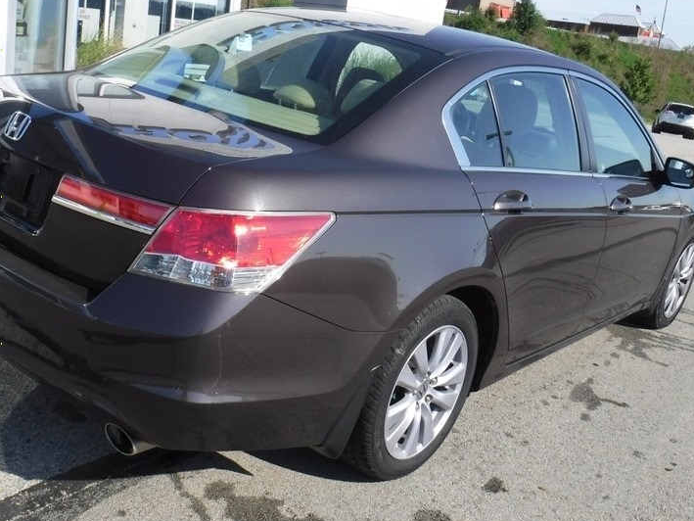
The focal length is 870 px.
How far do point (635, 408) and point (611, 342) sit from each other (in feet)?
3.41

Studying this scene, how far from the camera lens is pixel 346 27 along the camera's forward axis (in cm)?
358

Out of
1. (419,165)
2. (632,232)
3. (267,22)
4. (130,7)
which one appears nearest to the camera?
(419,165)

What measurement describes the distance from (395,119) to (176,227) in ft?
3.13

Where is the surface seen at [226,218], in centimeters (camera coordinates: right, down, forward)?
(-33, -11, 239)

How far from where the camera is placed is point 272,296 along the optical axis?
2462 millimetres

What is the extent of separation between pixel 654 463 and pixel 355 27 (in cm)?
224

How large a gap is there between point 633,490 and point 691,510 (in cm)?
21

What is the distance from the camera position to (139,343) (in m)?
2.38

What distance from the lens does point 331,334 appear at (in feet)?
8.68

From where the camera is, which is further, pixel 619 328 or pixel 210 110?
pixel 619 328

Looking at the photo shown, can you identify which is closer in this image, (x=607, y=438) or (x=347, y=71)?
(x=347, y=71)

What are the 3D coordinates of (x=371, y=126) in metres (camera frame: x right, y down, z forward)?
(0.08, -0.45, 2.90)

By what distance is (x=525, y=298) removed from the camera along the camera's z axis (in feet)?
11.7

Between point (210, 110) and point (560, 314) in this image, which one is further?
point (560, 314)

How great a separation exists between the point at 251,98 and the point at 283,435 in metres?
1.23

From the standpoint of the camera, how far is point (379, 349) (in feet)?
9.24

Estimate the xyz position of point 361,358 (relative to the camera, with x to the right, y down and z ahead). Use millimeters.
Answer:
(45, 310, 2770)

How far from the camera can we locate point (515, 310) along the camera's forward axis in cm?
354

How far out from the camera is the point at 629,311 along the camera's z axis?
496 cm

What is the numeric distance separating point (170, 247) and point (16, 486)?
1.08 m

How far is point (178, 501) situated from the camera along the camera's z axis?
291 cm

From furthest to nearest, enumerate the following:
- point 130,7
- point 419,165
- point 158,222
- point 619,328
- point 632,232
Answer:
point 130,7
point 619,328
point 632,232
point 419,165
point 158,222
